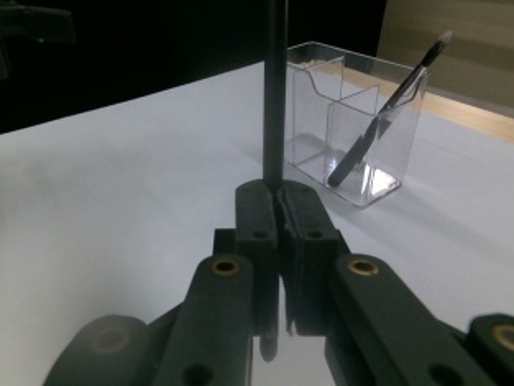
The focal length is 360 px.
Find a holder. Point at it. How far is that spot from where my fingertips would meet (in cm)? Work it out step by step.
Where the fingertips would meet: at (269, 209), depth ≈ 11.2 cm
Holder: at (344, 82), depth ≈ 31.6 cm
Ahead = object depth - fingertip depth = 31.6 - 11.2 = 20.4 cm
Right of the fingertips ≈ 8.3 cm
Down from the fingertips ≈ -10.0 cm
Straight-line distance = √(ahead² + right² + down²) = √(20.4² + 8.3² + (-10.0)²) = 24.2 cm
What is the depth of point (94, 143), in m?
0.42
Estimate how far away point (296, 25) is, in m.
1.08
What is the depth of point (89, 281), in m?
0.25
